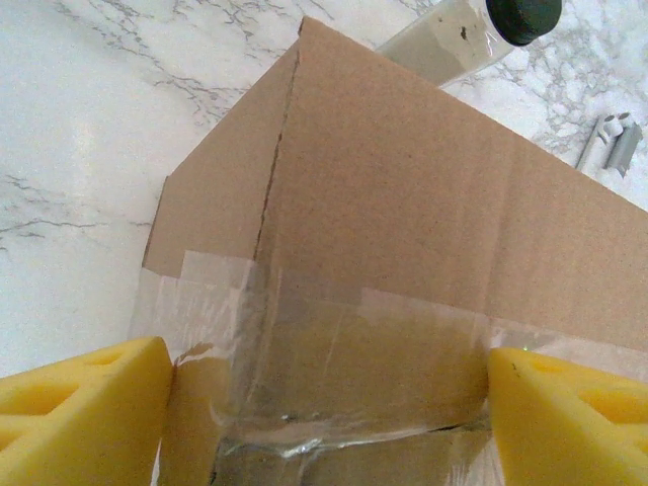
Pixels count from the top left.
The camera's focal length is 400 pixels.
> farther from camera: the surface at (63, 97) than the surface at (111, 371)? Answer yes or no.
Yes.
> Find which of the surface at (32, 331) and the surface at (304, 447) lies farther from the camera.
The surface at (32, 331).
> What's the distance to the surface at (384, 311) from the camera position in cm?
~7.5 cm.
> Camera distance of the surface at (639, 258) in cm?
~11.6 cm.
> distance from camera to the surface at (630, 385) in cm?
~7.0 cm.
